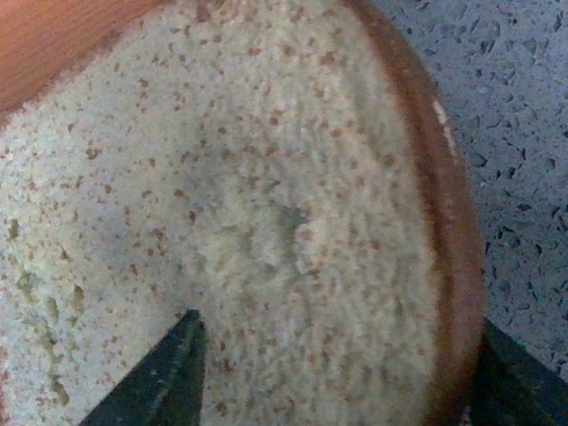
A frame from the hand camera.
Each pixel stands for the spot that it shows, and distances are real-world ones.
* **point (x=167, y=67) / point (x=8, y=291) distance:** 8.5 cm.
* **farther of point (x=110, y=315) and point (x=338, y=38):** Point (x=110, y=315).
* **point (x=342, y=4) / point (x=72, y=277) distance:** 9.2 cm.
